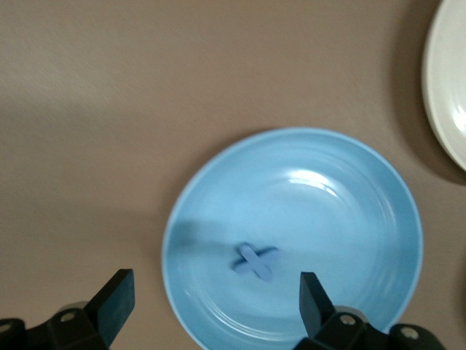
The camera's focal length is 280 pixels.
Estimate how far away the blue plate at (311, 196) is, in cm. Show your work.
Physical size ≈ 19.2 cm
Edges: (162, 263), (417, 212)
Size in the image = √((417 − 162)² + (263 − 212)²) = 260 px
Distance = focal length × physical size ÷ size in the image = 280 × 19.2 ÷ 260 = 20.7 cm
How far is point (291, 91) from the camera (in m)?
0.215
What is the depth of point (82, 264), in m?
0.225
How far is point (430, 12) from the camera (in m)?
0.213
